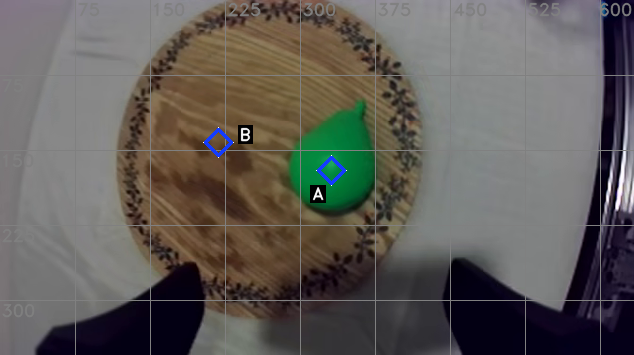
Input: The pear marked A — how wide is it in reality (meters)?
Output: 0.068 metres
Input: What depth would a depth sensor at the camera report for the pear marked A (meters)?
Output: 0.275 metres
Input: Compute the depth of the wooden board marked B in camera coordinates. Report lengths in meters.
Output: 0.367 metres
